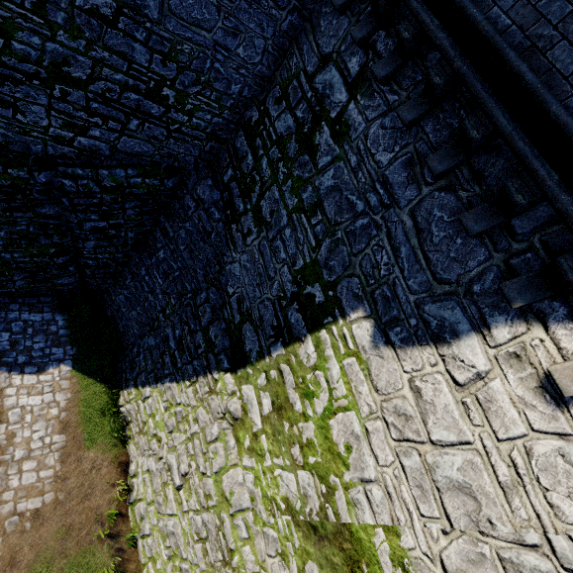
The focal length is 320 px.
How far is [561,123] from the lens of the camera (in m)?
3.19

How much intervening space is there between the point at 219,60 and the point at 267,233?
388cm

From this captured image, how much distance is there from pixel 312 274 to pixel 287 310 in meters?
1.02

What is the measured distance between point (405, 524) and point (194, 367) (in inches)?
241

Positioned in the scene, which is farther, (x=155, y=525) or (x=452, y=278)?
(x=155, y=525)

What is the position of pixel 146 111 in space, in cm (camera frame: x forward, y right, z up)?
(735, -332, 416)

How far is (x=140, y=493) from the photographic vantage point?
9809 millimetres

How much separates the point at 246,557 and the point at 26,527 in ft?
20.4

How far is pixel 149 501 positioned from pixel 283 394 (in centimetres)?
643

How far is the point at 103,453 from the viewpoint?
33.3 feet

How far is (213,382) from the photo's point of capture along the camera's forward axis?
27.9 ft

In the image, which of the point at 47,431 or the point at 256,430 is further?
the point at 47,431

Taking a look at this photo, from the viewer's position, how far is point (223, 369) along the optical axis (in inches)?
327

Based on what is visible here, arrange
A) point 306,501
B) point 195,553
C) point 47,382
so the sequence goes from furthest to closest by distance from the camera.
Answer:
point 47,382, point 195,553, point 306,501

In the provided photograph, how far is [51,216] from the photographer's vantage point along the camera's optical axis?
8.72 m

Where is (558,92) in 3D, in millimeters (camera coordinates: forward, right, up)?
(3253, 2756, 1970)

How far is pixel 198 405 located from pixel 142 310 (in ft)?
13.4

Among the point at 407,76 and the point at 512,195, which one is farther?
the point at 407,76

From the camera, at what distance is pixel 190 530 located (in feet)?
28.0

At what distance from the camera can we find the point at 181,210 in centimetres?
951

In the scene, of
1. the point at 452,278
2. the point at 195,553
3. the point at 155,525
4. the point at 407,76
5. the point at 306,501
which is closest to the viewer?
the point at 452,278

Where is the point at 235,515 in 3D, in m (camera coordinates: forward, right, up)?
(7.66, -1.24, -5.47)

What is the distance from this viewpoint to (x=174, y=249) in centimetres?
991
